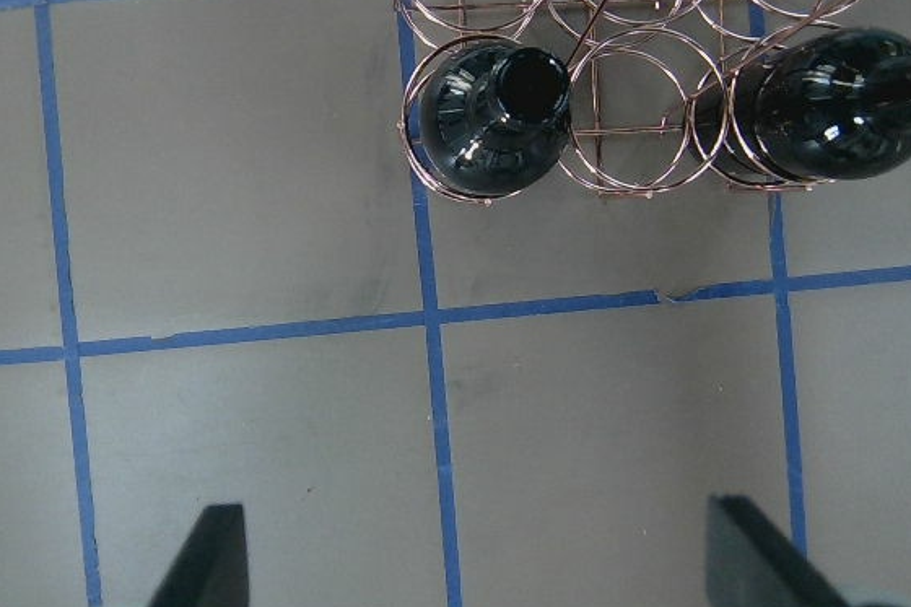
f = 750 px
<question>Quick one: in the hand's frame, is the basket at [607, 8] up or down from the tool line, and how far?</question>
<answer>up 7.1 inches</answer>
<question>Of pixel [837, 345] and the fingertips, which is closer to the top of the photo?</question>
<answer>pixel [837, 345]</answer>
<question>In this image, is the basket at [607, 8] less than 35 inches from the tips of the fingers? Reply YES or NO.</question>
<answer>YES</answer>
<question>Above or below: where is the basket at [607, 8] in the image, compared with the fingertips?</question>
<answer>above</answer>
